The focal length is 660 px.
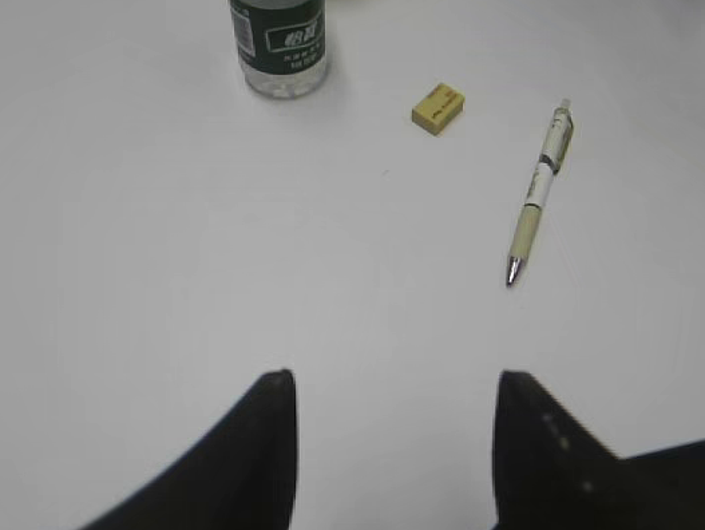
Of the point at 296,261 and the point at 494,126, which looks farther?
the point at 494,126

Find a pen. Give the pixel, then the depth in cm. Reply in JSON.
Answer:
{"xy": [539, 192], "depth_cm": 39.7}

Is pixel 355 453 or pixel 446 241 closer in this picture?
pixel 355 453

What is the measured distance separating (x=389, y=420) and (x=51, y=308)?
19.4 cm

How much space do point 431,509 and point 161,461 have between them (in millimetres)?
133

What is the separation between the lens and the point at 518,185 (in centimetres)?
40.9

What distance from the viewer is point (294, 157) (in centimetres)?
41.9

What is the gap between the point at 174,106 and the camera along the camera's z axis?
439 millimetres

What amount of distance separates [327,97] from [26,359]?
0.240 m

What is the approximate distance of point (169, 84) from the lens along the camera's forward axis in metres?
0.448

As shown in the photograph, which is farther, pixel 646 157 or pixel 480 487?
pixel 646 157

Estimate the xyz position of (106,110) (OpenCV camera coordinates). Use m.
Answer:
(-0.160, -0.101, 0.437)

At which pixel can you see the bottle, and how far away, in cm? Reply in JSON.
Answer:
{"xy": [274, 26], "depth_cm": 38.5}

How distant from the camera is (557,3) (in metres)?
0.489

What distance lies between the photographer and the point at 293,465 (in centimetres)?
11.6

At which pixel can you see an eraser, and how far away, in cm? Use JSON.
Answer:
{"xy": [436, 106], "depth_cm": 42.6}

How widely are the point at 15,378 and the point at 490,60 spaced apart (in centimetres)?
35.5

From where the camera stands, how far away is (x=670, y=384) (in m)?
0.348

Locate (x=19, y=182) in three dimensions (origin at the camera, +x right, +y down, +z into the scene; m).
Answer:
(-0.201, -0.050, 0.409)

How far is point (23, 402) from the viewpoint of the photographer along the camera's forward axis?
0.345m
